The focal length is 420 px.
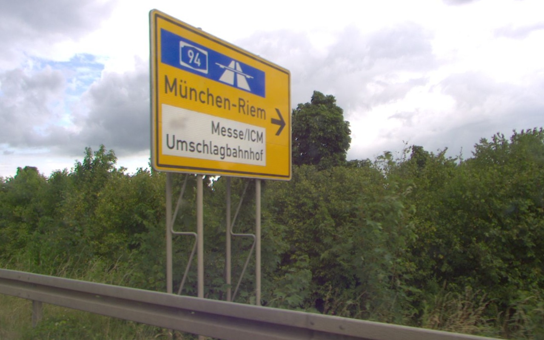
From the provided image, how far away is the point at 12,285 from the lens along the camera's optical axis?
5106 mm

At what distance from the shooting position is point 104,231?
18909mm

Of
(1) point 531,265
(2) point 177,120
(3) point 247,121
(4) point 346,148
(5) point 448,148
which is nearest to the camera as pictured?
(2) point 177,120

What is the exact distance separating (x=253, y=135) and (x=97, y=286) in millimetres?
4331

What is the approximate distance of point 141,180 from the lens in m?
18.7

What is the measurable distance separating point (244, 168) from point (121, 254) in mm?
14438

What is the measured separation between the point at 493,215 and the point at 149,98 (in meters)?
10.3

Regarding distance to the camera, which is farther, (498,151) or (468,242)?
(498,151)

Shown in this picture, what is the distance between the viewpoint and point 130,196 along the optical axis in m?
18.4

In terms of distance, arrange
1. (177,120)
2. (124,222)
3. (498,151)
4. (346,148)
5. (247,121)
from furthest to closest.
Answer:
1. (498,151)
2. (346,148)
3. (124,222)
4. (247,121)
5. (177,120)

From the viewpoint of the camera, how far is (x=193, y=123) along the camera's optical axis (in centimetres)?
445

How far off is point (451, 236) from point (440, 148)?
536cm

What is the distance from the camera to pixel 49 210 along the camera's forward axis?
2451 centimetres

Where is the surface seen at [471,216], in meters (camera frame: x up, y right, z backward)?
(-1.33, 5.97, -12.30)

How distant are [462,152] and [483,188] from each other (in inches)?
73.7

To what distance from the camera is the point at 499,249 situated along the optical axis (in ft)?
36.1

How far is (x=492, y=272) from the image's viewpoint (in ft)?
34.3

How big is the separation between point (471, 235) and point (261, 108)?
904 cm

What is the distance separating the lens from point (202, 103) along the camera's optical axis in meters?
4.56

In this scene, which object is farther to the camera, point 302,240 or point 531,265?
point 302,240

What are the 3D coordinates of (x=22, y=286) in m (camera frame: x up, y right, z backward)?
(-1.36, -3.04, -5.05)

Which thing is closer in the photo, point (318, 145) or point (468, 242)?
point (468, 242)

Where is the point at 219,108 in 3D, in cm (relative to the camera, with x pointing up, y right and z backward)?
(66, -59, -477)
